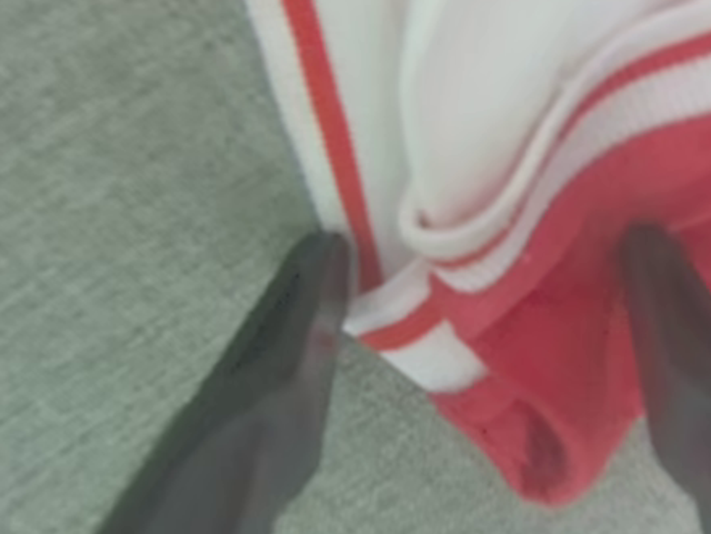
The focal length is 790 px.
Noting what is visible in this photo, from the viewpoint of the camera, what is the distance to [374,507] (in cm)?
11.7

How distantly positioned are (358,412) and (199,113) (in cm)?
4.4

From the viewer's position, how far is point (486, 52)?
0.278 feet

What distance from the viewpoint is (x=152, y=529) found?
0.236 feet

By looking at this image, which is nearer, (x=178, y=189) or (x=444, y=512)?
(x=178, y=189)

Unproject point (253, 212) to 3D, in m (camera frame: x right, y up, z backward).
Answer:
(-0.011, 0.007, -0.095)

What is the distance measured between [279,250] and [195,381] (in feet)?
0.07

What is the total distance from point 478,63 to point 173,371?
5.4cm

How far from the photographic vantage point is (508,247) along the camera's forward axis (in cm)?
9.4

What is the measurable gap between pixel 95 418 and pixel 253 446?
0.125ft

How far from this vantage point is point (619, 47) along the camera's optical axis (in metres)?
0.09

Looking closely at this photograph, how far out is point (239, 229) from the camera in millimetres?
97

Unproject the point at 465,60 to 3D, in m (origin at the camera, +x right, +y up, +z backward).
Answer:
(0.012, 0.023, -0.085)

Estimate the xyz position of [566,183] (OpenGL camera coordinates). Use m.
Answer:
(0.025, 0.010, -0.091)

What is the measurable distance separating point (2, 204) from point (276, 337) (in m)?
0.04

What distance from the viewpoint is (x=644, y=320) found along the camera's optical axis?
0.280 ft

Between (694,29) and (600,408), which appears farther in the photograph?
(600,408)

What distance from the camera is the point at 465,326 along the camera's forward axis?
101 mm

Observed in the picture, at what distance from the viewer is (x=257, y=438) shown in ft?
0.26
